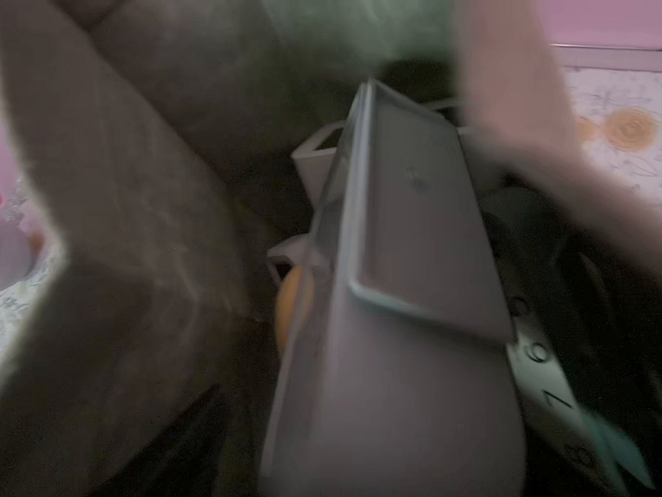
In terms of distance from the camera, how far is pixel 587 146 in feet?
0.806

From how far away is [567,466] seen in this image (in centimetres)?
5.9

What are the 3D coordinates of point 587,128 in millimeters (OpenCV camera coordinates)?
(245, -106, 248)

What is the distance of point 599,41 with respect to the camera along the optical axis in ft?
0.856

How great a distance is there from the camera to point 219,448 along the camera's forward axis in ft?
0.310

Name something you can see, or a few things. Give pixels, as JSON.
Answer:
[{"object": "grey flat box", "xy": [405, 258]}]

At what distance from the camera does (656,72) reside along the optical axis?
0.787ft

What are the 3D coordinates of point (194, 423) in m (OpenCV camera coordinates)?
(-0.038, 0.045, 0.081)

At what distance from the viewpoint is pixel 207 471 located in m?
0.088

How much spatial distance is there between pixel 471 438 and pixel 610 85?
1.176 feet

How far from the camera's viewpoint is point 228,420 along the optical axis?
13.2 centimetres

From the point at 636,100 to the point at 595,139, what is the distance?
0.049 m

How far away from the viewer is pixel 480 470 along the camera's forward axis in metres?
0.052

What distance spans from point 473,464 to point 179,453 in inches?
2.73

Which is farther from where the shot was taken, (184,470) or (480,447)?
(184,470)

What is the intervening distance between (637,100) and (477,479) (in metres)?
0.360
